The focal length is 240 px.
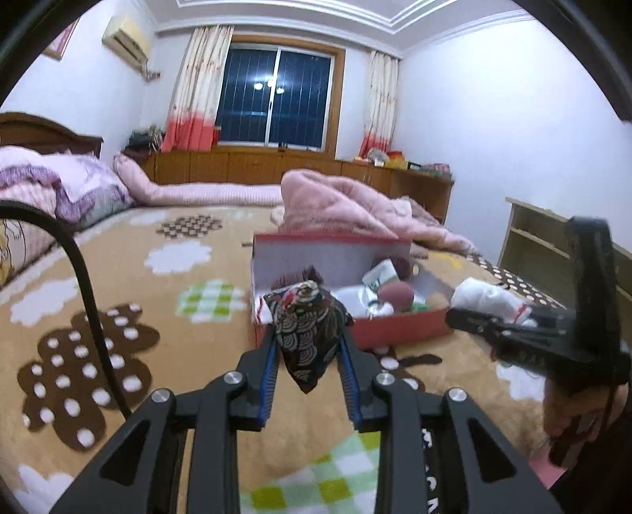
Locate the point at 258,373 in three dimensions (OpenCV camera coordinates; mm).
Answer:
(-17, 37, 81)

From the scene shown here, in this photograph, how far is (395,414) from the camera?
5.7 cm

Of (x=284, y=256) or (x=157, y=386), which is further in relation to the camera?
(x=284, y=256)

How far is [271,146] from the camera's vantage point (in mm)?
2354

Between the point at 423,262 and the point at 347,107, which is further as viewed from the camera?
the point at 347,107

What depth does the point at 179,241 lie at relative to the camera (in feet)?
1.851

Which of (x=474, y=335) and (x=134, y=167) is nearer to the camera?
(x=474, y=335)

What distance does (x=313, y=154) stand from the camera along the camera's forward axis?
2.400 metres

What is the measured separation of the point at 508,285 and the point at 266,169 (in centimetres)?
220.3

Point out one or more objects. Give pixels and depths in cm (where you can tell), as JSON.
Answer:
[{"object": "pink quilt", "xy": [356, 206], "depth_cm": 56.5}, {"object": "tan patterned blanket", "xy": [130, 285], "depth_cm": 35.3}, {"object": "dark patterned cloth pouch", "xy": [306, 328], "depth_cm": 9.9}, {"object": "wooden shelf", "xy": [552, 246]}, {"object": "black cable", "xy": [83, 285]}, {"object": "red box", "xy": [399, 330], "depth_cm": 26.0}]

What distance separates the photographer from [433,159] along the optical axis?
77.40 inches

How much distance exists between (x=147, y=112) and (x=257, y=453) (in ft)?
10.212

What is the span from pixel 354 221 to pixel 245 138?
2.542 metres

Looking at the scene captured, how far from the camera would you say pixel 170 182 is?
1979 millimetres

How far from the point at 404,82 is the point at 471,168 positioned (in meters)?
1.623

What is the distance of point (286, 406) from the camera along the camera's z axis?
0.620 ft

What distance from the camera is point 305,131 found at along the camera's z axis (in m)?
2.605

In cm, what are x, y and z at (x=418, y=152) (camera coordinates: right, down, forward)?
(121.8, -126.0, 216.3)
